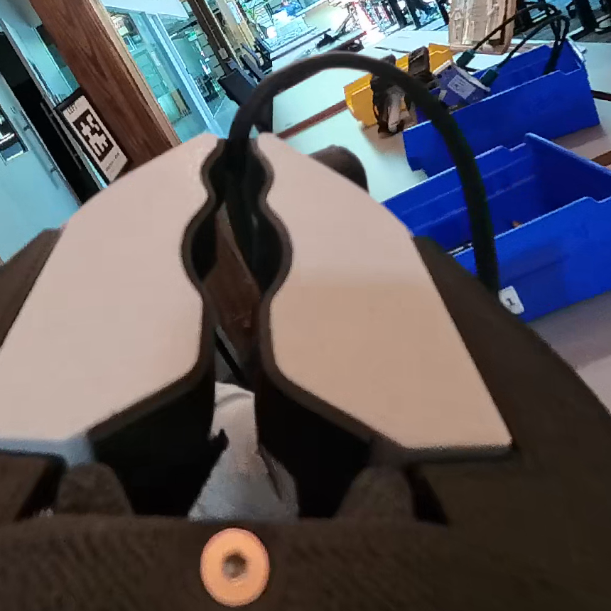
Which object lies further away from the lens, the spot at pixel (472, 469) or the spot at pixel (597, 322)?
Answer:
the spot at pixel (597, 322)
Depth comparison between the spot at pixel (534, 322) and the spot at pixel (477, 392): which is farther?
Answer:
the spot at pixel (534, 322)
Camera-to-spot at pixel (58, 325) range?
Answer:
about 7.8 centimeters
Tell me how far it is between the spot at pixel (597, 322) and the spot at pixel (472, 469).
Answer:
about 54.3 centimeters
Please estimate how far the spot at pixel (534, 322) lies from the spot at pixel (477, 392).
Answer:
about 55.4 centimeters
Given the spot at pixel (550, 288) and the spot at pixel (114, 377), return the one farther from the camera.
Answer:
the spot at pixel (550, 288)
